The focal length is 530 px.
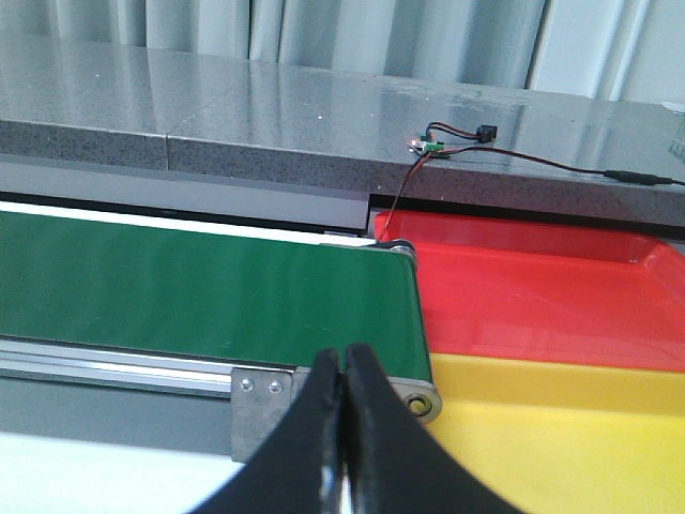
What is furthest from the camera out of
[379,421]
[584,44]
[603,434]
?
[584,44]

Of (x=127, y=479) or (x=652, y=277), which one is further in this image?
(x=652, y=277)

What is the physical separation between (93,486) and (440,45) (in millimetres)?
1051

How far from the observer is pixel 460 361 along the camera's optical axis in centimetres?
37.0

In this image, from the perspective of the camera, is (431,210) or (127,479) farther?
(431,210)

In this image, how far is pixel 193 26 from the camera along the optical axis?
109.8 centimetres

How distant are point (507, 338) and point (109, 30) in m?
1.050

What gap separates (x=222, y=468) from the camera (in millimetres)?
309

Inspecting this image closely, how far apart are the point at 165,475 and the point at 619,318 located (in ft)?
1.366

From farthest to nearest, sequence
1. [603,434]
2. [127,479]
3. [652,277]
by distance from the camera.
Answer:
[652,277] → [603,434] → [127,479]

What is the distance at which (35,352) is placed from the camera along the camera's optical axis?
0.287 metres

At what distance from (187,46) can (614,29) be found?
86.8 cm

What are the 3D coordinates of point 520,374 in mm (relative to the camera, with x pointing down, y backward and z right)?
(91, -371, 127)

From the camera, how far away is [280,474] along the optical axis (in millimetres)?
69

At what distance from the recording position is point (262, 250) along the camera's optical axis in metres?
0.403

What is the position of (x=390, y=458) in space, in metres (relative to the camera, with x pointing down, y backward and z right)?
(0.029, -0.072, 0.007)

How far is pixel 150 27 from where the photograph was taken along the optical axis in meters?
1.079

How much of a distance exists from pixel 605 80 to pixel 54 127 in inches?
40.47

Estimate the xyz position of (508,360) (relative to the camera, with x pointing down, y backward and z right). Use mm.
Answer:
(81, -371, 119)

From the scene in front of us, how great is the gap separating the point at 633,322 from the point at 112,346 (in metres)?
0.446

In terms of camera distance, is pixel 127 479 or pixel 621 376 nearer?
pixel 127 479

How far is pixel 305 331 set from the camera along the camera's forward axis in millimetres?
317

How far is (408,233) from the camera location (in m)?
0.594
